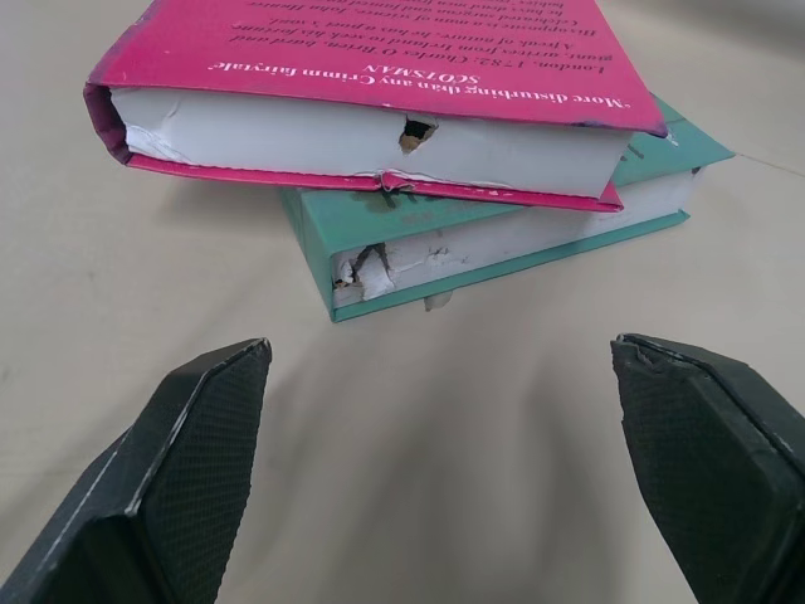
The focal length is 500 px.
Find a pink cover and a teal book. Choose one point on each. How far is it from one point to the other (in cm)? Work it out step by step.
Pink cover: at (544, 62), depth: about 15.1 cm
Teal book: at (381, 251), depth: about 14.8 cm
Difference across the image: about 7.7 cm
Depth difference = 15.1 - 14.8 = 0.3 cm
Distance = sqrt(difference across the image^2 + depth difference^2) = sqrt(7.7^2 + 0.3^2) = 7.7 cm
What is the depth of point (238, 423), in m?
0.083
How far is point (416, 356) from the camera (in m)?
0.148
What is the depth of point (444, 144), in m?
0.137
